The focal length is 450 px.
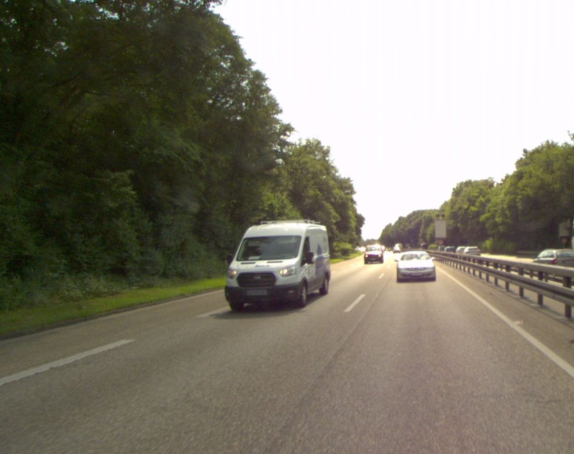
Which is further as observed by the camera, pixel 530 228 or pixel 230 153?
pixel 530 228

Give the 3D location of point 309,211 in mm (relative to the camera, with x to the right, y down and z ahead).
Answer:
(3415, -1766, 54816)

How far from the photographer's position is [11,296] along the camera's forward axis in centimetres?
1489

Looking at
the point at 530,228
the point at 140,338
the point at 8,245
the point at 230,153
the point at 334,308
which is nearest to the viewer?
the point at 140,338

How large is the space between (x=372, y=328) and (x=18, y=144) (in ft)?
50.7

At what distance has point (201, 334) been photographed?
10.2m

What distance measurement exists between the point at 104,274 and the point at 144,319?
26.0ft

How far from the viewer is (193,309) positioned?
48.4 ft

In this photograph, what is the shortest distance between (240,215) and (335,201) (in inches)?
1345

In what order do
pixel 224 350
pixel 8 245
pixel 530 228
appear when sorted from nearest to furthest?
pixel 224 350
pixel 8 245
pixel 530 228

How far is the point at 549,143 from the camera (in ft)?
183

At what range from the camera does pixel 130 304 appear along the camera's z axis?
1552 centimetres

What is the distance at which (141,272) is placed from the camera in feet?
74.3

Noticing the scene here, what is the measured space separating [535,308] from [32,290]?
14485 mm

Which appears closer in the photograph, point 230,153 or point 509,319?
point 509,319

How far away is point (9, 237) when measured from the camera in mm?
17560

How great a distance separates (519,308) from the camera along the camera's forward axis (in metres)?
10.1

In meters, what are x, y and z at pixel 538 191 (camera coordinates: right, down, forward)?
(28.00, -4.17, 44.66)

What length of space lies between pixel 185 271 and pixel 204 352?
17.2 metres

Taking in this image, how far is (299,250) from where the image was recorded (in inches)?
503

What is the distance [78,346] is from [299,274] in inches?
193

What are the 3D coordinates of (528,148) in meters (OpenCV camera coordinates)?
(35.86, -11.96, 60.17)

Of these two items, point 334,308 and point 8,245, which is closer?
point 334,308
